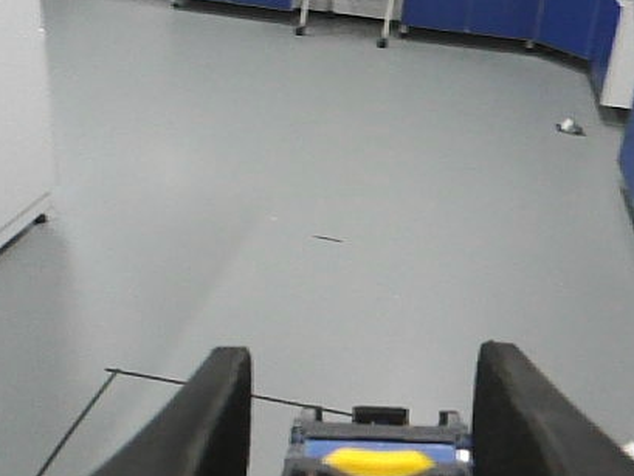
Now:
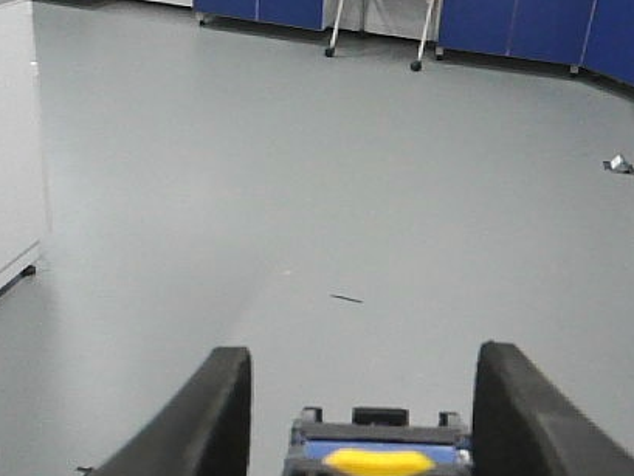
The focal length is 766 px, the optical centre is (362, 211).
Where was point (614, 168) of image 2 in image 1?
[565, 130]
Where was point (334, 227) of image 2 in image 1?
[312, 181]
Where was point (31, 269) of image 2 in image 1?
[43, 217]
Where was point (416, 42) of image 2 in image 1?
[380, 21]
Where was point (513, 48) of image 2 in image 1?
[472, 25]
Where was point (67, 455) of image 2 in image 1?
[93, 362]
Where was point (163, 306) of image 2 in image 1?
[164, 247]
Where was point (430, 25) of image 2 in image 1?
[393, 4]
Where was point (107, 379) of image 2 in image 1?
[121, 304]
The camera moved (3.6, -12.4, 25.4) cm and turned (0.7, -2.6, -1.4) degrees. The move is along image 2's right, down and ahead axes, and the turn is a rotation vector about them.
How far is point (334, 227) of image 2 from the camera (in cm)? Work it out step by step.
Same point in image 1: (312, 181)
Lens distortion: small
Without the rotation = (312, 181) rotated by (-0.7, 2.6, 1.4) degrees = (347, 190)
Parallax in y = 190 - 227 = -37 px
Pixels from centre = 190 - 211 = -21 px
Depth = (focal length × move down - pixels from centre × move ahead) / parallax = (766 × (-12.4) - (-21) × 25.4) / (-37) = (-9498.4 - (-533.4)) / (-37) = -8965 / (-37) = 242.3 cm
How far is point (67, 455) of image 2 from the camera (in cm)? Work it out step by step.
Same point in image 1: (93, 362)
Lens distortion: small
Without the rotation = (93, 362) rotated by (-0.7, 2.6, 1.4) degrees = (127, 363)
Parallax in y = 363 - 455 = -92 px
Pixels from centre = 363 - 211 = 152 px
Depth = (focal length × move down - pixels from centre × move ahead) / parallax = (766 × (-12.4) - 152 × 25.4) / (-92) = (-9498.4 - 3860.8) / (-92) = -13359.2 / (-92) = 145.2 cm
